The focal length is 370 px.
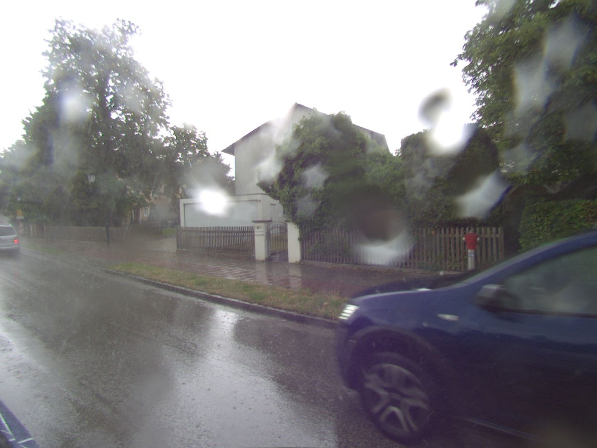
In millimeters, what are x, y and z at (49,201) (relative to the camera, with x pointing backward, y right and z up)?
(-27767, -18807, 1697)

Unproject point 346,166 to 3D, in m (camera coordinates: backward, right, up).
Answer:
(-10.70, 1.36, 1.61)

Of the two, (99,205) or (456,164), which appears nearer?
(456,164)

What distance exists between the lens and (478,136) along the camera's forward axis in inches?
315

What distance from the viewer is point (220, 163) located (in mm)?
69357

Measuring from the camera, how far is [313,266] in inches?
433

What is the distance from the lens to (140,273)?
36.3 ft

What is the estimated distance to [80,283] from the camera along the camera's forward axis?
9597 mm

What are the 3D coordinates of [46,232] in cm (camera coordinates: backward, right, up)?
(-3303, -2264, -78)

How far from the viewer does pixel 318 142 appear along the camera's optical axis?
1079cm

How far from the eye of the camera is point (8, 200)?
41320mm

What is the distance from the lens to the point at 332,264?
1060 cm

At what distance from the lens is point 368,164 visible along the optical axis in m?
11.1

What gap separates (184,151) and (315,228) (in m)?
18.7

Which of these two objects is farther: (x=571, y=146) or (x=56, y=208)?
(x=56, y=208)

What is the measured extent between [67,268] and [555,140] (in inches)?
602

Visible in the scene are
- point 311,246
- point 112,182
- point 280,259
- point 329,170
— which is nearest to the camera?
point 329,170

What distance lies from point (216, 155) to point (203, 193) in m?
44.5

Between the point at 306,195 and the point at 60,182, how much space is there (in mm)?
22170

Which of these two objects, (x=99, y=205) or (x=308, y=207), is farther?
(x=99, y=205)

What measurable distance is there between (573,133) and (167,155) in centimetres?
2441

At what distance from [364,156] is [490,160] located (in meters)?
4.01

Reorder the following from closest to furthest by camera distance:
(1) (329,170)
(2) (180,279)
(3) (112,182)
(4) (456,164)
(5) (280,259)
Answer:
(4) (456,164), (2) (180,279), (1) (329,170), (5) (280,259), (3) (112,182)
